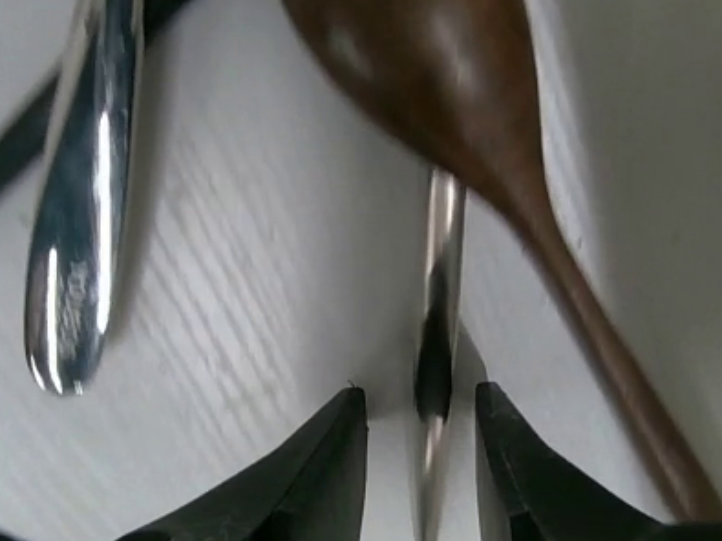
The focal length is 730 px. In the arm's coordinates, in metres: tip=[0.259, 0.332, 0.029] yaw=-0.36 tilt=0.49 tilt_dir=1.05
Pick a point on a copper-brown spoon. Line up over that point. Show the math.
Copper-brown spoon: at (406, 10)
Where the gripper would land: (420, 400)
Offset right in the image ≈ -0.001 m
Offset up in the image ≈ 0.074 m
Image right, in the arm's axes = (cos(yaw), sin(yaw)) = (cos(-0.36), sin(-0.36)) = (0.936, -0.352)
Image up, in the arm's axes = (-sin(yaw), cos(yaw)) = (0.352, 0.936)
Move = offset right × image right + offset up × image up = -0.001 × (0.936, -0.352) + 0.074 × (0.352, 0.936) = (0.025, 0.070) m
Goal = tip + move = (0.259, 0.332) + (0.025, 0.070) = (0.284, 0.402) m
Length of the move = √(0.025² + 0.070²) = 0.074 m
Lined up before the move (within 0.02 m)? 0.074 ≥ 0.02, so no
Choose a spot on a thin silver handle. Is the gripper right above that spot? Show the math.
Thin silver handle: at (437, 282)
Where the gripper would land: (420, 400)
Offset right in the image ≈ 0.003 m
Offset up in the image ≈ 0.026 m
Image right, in the arm's axes = (cos(yaw), sin(yaw)) = (cos(-0.36), sin(-0.36)) = (0.936, -0.352)
Image up, in the arm's axes = (-sin(yaw), cos(yaw)) = (0.352, 0.936)
Move = offset right × image right + offset up × image up = 0.003 × (0.936, -0.352) + 0.026 × (0.352, 0.936) = (0.012, 0.023) m
Goal = tip + move = (0.259, 0.332) + (0.012, 0.023) = (0.271, 0.355) m
Length of the move = √(0.012² + 0.023²) = 0.026 m
Lined up (within 0.02 m)? 0.026 ≥ 0.02, so no
